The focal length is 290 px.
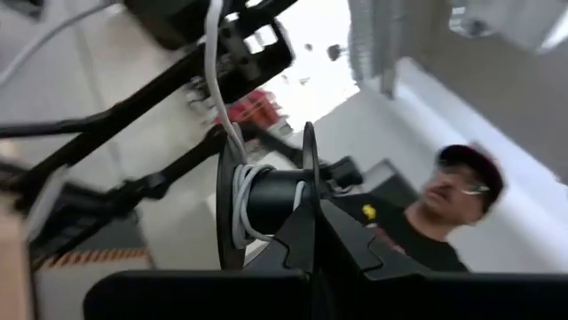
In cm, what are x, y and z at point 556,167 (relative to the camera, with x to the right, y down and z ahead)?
(263.7, 5.0, 278.0)

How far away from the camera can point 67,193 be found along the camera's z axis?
695 mm

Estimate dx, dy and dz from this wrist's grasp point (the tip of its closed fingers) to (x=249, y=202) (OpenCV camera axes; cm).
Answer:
(-2.5, -0.3, 0.9)

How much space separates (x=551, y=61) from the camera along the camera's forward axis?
2.212 metres

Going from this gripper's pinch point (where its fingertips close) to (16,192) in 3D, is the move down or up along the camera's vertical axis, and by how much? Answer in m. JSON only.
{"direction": "down", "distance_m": 0.043}

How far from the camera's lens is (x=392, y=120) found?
3.605m

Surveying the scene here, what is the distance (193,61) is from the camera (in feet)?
1.825

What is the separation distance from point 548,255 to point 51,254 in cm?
367.9

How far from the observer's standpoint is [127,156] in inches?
111.70

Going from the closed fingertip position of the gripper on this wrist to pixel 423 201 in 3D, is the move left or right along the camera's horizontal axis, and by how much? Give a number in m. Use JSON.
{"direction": "right", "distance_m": 0.373}

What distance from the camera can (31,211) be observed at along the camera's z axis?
574 mm

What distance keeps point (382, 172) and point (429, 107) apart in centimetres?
97.1

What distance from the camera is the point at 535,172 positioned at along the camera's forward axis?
2.910 metres

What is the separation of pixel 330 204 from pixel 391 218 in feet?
2.528

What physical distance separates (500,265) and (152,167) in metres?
3.682

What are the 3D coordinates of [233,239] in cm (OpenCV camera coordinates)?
(-2.1, 3.1, 11.6)

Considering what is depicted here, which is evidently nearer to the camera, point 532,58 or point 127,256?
point 127,256

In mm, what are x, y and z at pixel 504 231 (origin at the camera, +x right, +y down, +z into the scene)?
(2181, 689, 2839)

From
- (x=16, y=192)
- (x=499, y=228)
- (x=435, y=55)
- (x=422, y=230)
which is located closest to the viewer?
(x=16, y=192)

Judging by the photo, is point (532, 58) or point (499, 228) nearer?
point (532, 58)

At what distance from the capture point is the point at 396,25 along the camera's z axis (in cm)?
275.0

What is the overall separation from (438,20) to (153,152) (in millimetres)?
3431

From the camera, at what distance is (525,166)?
295.6cm

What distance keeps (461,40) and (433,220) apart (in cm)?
282.5

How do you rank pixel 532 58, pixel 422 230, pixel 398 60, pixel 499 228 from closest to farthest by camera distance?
pixel 422 230, pixel 532 58, pixel 499 228, pixel 398 60

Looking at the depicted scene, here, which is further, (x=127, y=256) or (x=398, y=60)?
(x=398, y=60)

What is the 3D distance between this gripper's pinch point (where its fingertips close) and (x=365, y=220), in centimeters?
71.9
